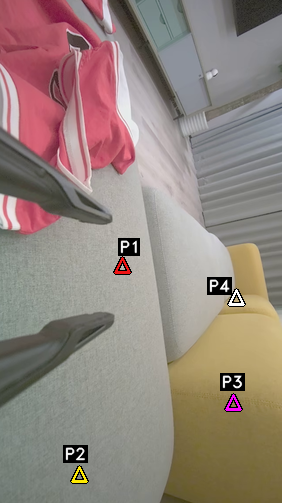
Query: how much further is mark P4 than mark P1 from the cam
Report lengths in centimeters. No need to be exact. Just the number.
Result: 195
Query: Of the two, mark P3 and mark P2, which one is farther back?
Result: mark P3
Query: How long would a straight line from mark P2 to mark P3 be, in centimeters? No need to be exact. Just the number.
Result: 43
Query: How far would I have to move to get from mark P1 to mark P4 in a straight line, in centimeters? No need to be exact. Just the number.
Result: 223
